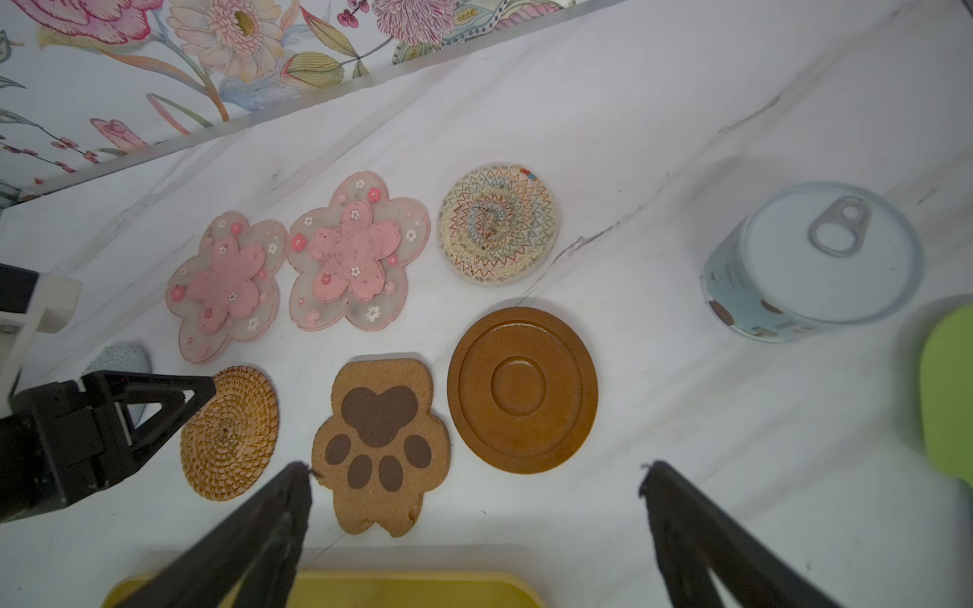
**Hey, how wide's the dark wooden coaster @ [522, 389] in mm? Digits only.**
107

**In the actual world, the small white-blue can @ [816, 267] is how far from the paw coaster @ [380, 452] in mm? Digits only.**
295

**distance camera the dark wooden coaster @ [522, 389]
[mm] Digits only.**
249

